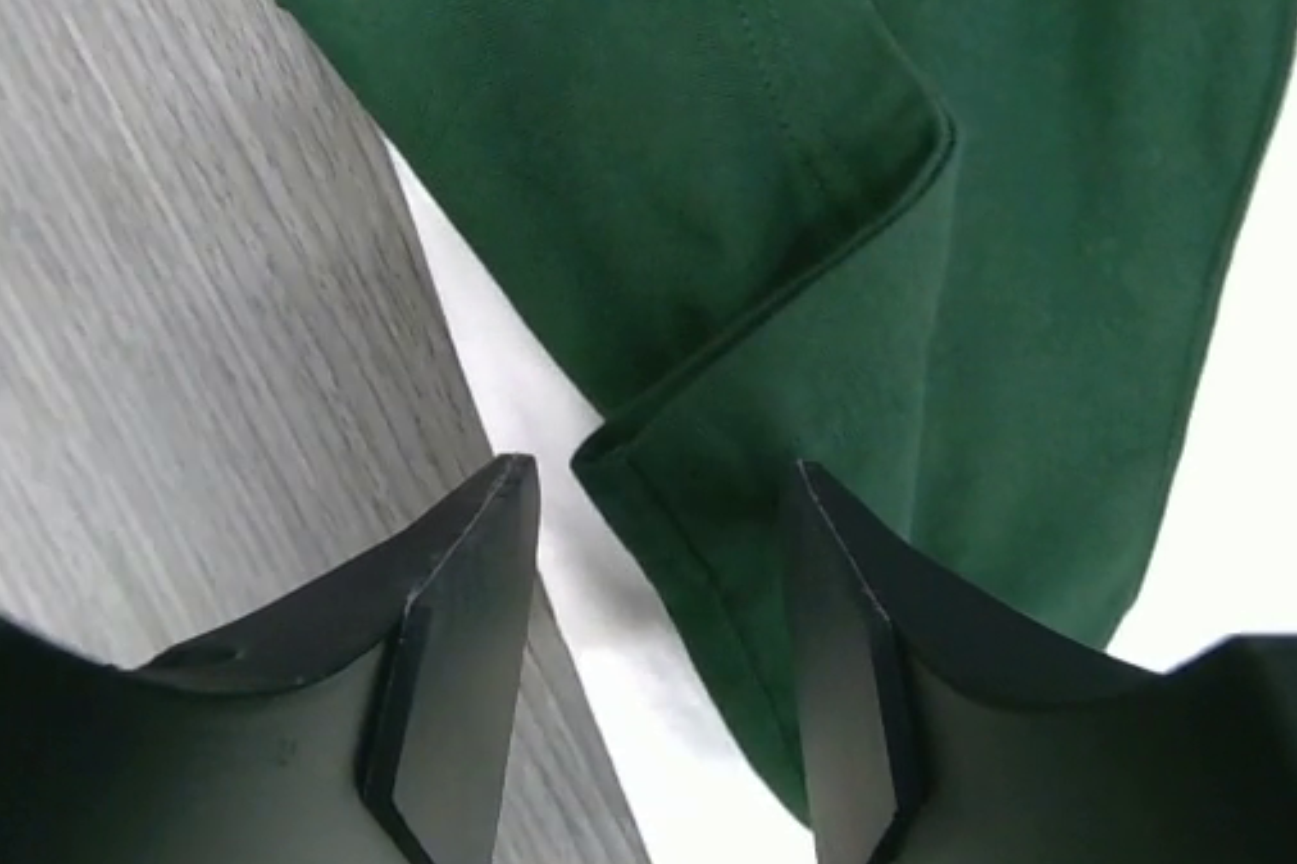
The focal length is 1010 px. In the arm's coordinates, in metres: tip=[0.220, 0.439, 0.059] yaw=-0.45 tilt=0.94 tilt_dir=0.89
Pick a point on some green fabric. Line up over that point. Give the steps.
Green fabric: at (839, 85)
Spot straight below the gripper: (634, 481)
Offset right in the image ~ 0.039 m
Offset up in the image ~ 0.069 m
Image right, in the arm's axes = (cos(yaw), sin(yaw)) = (cos(-0.45), sin(-0.45)) = (0.900, -0.435)
Image up, in the arm's axes = (-sin(yaw), cos(yaw)) = (0.435, 0.900)
Move = offset right * image right + offset up * image up = 0.039 * (0.900, -0.435) + 0.069 * (0.435, 0.900) = (0.065, 0.045) m
Target = tip + move = (0.220, 0.439) + (0.065, 0.045) = (0.285, 0.484) m
Distance to move = sqrt(0.065**2 + 0.045**2) = 0.079 m
Already lined up (within 0.02 m)? 0.079 >= 0.02, so no
